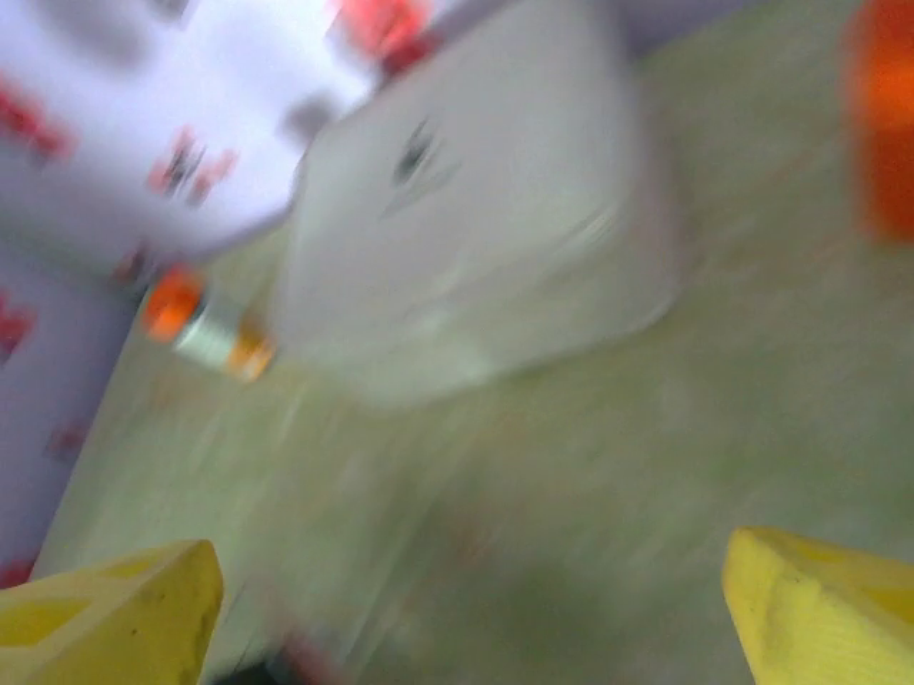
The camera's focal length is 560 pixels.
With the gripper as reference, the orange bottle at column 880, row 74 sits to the right.
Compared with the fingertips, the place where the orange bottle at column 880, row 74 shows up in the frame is higher.
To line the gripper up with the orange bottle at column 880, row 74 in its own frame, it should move 150 mm to the right and 77 mm up.
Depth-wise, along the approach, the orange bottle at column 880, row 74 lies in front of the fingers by 152 mm.
